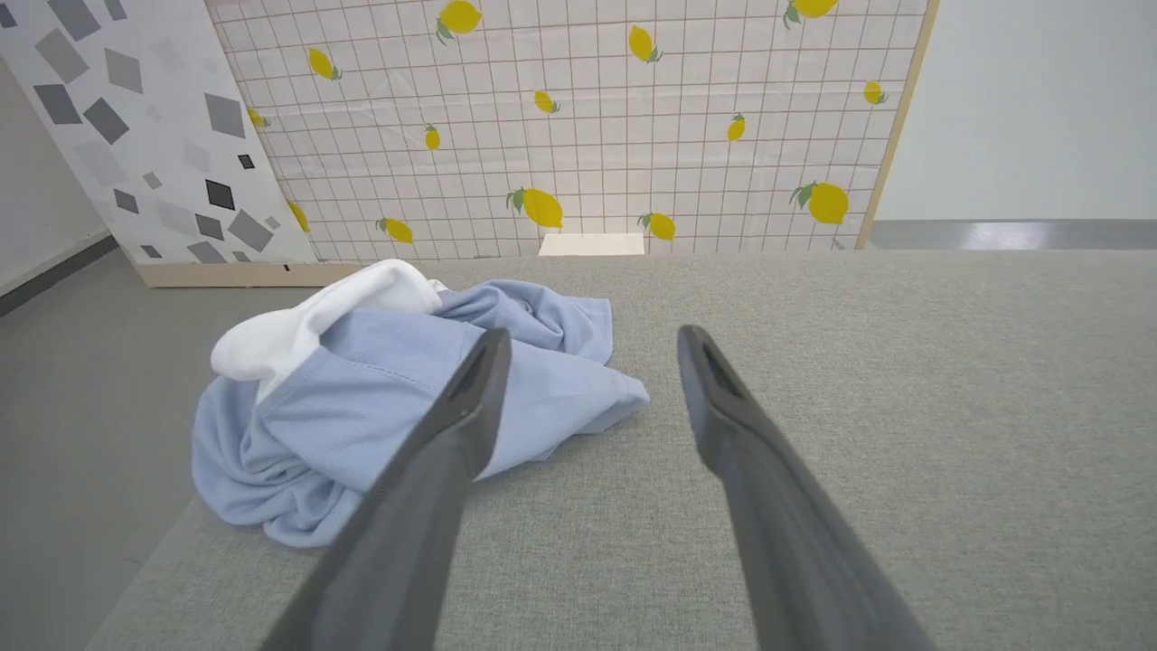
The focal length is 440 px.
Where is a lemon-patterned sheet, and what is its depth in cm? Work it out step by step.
Location: (475, 125)
Edges: (258, 131), (892, 131)
Span in pixels = 892 - 258 = 634 px
Actual span ≈ 126.2 cm
Depth = focal length · actual span / span in pixels = 440 · 126.2 / 634 = 87.6 cm
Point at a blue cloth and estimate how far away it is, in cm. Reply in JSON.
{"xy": [291, 453], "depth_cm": 22.3}
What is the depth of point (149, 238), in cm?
109.7
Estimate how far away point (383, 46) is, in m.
0.796
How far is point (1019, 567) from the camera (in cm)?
19.0
